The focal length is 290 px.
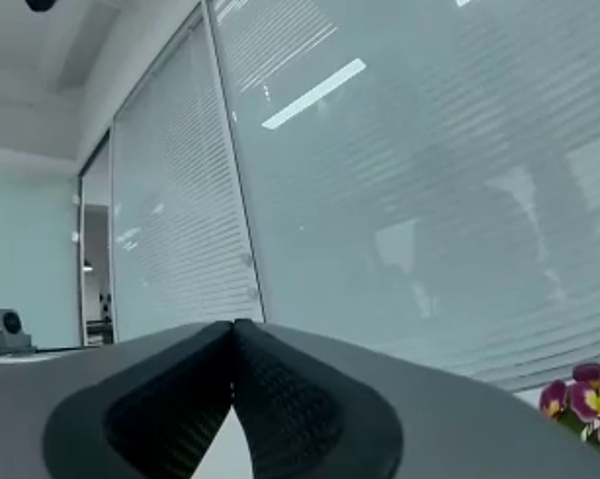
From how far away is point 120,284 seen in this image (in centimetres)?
135.7

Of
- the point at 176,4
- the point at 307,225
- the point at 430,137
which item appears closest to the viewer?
the point at 430,137

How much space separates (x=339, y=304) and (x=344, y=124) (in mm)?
407

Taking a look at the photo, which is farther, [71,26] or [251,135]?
[71,26]

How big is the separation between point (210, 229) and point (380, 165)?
0.57m

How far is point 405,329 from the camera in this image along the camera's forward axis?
59.4 centimetres

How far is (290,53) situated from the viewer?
73.8 centimetres

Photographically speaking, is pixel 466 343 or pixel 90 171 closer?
pixel 466 343

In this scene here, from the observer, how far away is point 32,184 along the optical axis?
175.1 cm

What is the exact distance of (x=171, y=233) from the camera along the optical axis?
3.511 ft

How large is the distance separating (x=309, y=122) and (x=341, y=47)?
207 millimetres

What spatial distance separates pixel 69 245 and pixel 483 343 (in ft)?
8.43

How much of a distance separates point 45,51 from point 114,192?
5.980 feet

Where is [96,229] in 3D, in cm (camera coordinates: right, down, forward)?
(-163.5, -2.2, 205.7)

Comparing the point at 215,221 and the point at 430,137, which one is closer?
the point at 430,137

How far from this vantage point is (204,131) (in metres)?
0.96

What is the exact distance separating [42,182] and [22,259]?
2.175 feet

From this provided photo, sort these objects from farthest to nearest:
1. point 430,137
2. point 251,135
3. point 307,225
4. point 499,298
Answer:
point 251,135
point 307,225
point 430,137
point 499,298

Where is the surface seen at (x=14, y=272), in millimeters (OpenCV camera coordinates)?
(-2030, 355, 1573)

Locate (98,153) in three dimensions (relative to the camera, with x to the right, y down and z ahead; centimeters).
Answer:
(-151.8, -61.3, 183.7)

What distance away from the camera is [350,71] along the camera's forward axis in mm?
637

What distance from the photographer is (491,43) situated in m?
0.46

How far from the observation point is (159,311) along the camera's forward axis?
1.10 m
